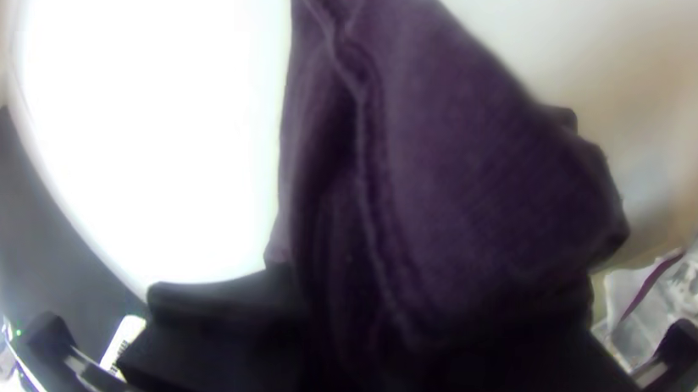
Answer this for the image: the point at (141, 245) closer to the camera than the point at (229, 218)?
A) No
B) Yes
A) No
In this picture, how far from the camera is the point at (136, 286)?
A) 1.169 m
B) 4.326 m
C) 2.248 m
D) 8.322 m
A) 1.169 m
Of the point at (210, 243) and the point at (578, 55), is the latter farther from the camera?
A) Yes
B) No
B) No
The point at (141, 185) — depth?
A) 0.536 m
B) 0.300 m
A) 0.536 m
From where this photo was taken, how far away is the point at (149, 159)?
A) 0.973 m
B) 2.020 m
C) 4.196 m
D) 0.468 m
D) 0.468 m
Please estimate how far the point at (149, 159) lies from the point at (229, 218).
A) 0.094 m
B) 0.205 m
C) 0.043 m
B) 0.205 m
